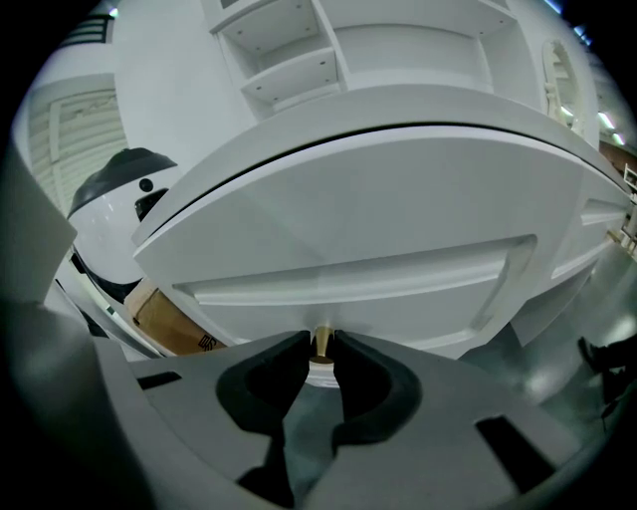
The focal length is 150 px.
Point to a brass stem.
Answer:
[321, 343]

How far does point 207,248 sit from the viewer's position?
9.0 cm

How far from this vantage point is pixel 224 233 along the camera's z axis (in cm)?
8.0

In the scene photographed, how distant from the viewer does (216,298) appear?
4.85 inches
